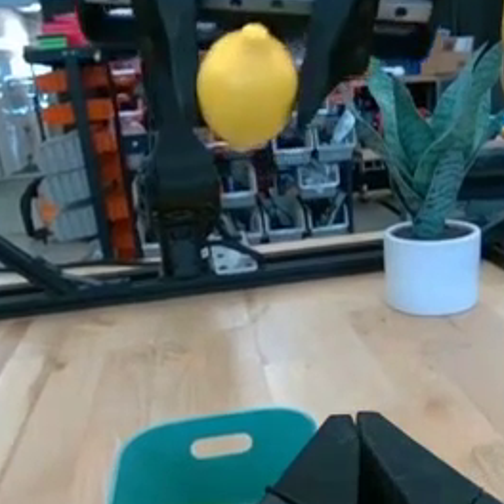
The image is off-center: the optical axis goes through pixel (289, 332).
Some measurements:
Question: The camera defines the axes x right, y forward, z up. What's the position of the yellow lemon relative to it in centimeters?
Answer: -1.8, 25.0, 10.5

